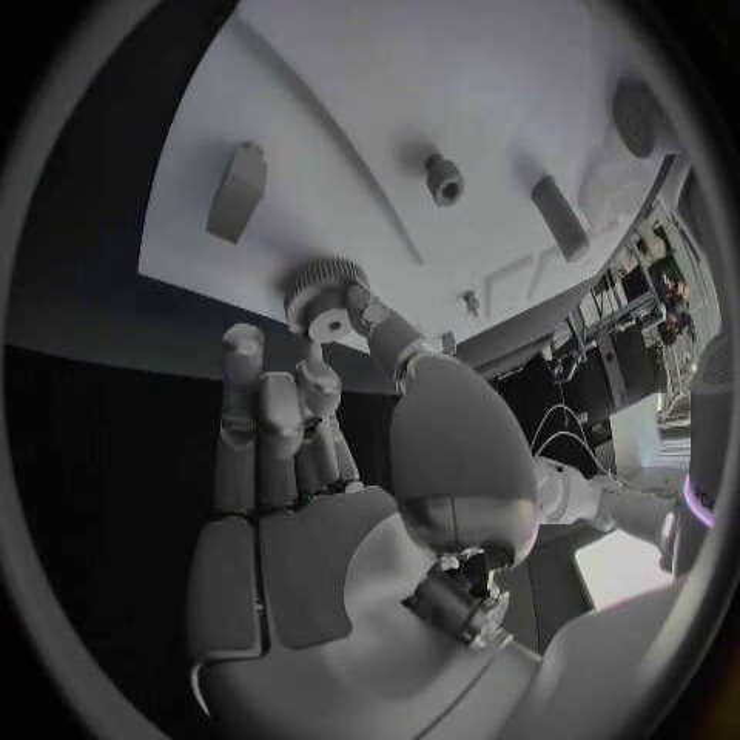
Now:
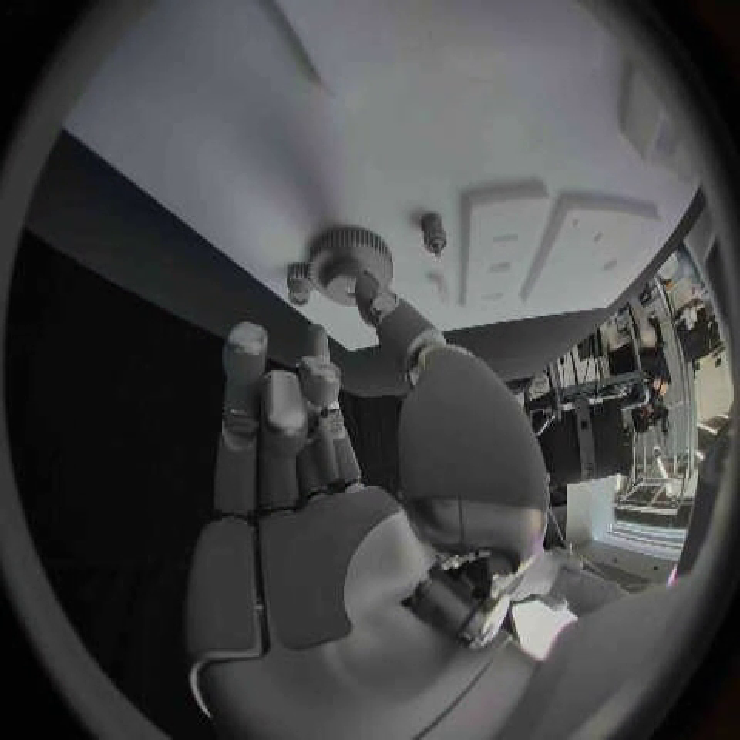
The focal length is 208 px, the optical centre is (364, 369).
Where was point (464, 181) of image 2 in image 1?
[486, 272]
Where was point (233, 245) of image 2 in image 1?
[347, 338]
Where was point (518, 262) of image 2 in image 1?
[521, 290]
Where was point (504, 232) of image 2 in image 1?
[510, 284]
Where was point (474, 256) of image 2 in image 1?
[493, 300]
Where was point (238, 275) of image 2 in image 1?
[341, 350]
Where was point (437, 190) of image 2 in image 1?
[472, 281]
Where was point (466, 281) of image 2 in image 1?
[489, 310]
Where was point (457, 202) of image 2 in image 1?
[482, 281]
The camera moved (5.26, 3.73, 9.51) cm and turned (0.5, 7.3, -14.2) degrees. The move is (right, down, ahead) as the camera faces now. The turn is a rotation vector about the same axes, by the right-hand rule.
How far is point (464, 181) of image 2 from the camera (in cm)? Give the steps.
Same point in image 1: (486, 272)
Lens distortion: too large to triangulate
Estimated depth ≈ 8.6 cm
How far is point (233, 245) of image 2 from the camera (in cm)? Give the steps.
Same point in image 1: (347, 338)
Lens distortion: too large to triangulate
Estimated depth ≈ 11.7 cm
